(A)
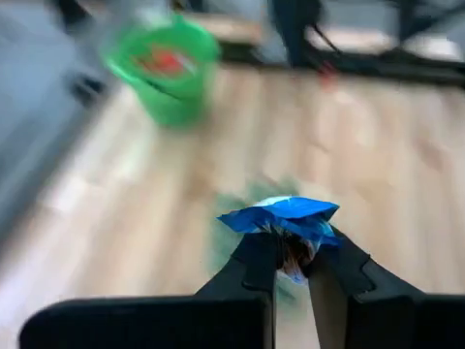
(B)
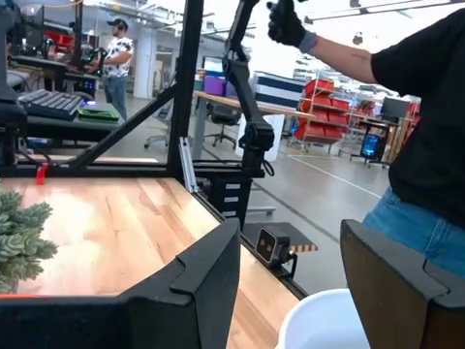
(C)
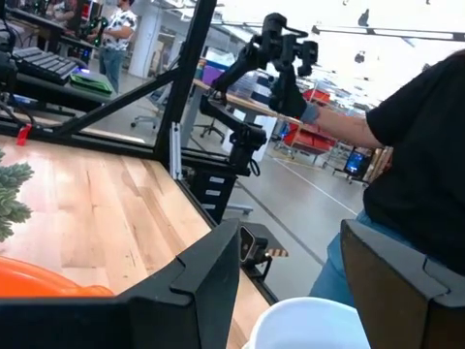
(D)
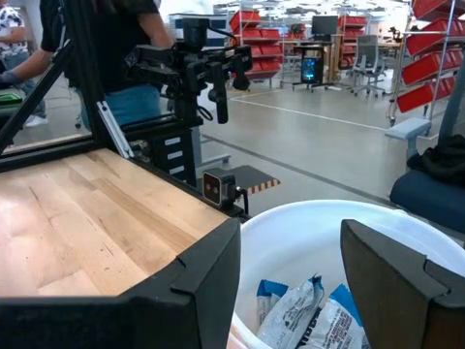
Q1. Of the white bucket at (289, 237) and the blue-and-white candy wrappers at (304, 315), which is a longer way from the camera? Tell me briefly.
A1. My answer is the white bucket.

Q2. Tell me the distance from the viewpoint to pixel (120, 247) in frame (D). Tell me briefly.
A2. About 400mm from the camera.

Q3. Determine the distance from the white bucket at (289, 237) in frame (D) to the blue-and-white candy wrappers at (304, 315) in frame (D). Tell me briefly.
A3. Just about 57mm.

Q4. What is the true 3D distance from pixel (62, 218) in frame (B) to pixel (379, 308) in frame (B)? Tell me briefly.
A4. Around 558mm, point to point.

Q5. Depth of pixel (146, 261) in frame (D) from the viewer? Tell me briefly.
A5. It's 372mm away.

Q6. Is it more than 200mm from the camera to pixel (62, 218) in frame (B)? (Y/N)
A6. Y.

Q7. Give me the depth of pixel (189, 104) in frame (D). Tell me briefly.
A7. 911mm, roughly.

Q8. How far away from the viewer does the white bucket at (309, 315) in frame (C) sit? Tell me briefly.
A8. Approximately 239mm.

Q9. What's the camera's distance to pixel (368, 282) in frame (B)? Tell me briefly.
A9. Estimated at 81mm.

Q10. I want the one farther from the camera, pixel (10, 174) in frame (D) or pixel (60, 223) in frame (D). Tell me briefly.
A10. The farther one is pixel (10, 174) in frame (D).

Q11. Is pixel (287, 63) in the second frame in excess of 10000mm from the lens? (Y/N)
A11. N.

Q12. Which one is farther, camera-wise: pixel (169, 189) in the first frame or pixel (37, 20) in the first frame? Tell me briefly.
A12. It's pixel (37, 20) in the first frame.

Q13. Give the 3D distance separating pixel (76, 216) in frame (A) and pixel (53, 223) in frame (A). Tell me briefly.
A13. They're about 33mm apart.

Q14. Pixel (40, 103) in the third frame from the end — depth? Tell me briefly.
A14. 974mm or so.

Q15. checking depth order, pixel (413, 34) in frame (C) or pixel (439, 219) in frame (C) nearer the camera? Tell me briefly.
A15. Pixel (439, 219) in frame (C), it seems.

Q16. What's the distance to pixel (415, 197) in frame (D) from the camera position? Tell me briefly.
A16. It's 1179mm away.

